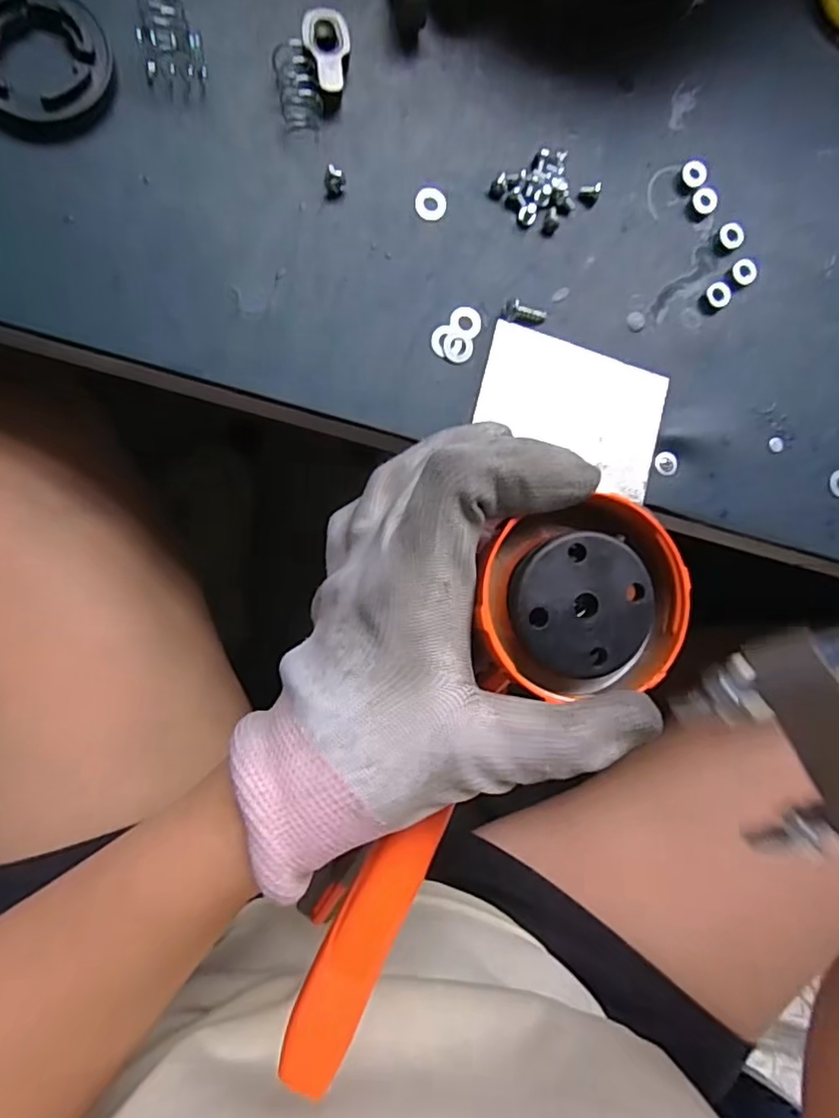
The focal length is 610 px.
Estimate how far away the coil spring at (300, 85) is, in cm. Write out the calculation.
Edges: (291, 38), (312, 130)
True size ≈ 3.5 cm
Size in the image = sqrt((312 - 291)^2 + (130 - 38)^2) = 94 px
Distance = focal length * true size / size in the image = 610 * 3.5 / 94 = 22.7 cm
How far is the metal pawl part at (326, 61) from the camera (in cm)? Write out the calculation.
Edges: (306, 11), (337, 111)
True size ≈ 3.9 cm
Size in the image = sqrt((337 - 306)^2 + (111 - 11)^2) = 105 px
Distance = focal length * true size / size in the image = 610 * 3.9 / 105 = 22.7 cm
